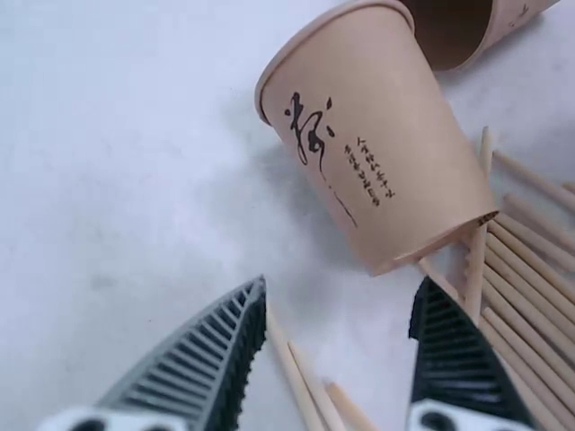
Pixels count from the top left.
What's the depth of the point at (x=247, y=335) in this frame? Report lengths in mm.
~103 mm.
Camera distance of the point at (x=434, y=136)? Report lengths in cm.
~12.7 cm.
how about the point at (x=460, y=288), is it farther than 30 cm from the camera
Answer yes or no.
No.
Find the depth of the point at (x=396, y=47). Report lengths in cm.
~13.4 cm.
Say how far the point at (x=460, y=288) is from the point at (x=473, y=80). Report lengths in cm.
~10.2 cm.
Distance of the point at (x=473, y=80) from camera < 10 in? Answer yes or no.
Yes.
